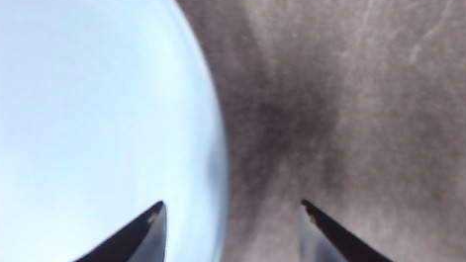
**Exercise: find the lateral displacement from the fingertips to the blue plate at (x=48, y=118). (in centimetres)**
Best guess: 8 cm to the left.

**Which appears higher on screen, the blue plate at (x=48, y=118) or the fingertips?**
In the picture, the blue plate at (x=48, y=118) appears higher than the fingertips.

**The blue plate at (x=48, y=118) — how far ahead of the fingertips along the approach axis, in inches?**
About 3 in, forward only.

